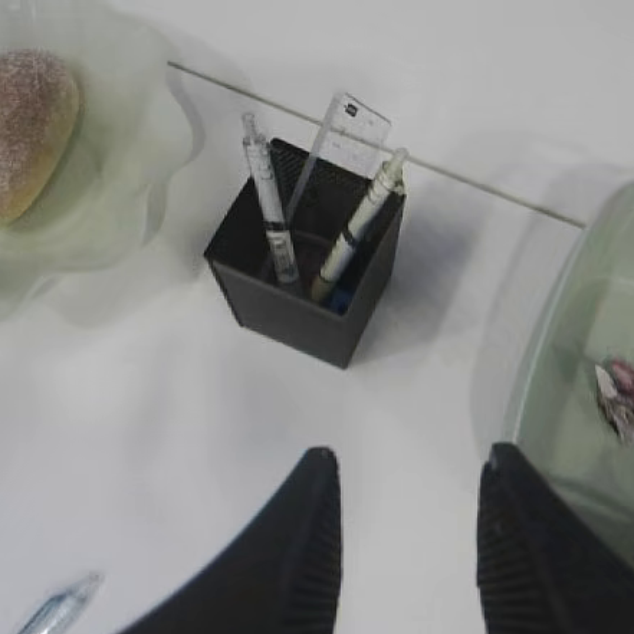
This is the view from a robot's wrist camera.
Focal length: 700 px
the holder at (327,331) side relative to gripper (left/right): Left
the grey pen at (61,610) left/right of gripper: Left
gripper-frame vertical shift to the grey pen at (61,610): Down by 22 centimeters
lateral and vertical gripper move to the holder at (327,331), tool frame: Left by 4 centimeters, down by 8 centimeters
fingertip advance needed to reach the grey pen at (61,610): 18 centimeters
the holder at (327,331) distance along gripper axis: 22 centimeters
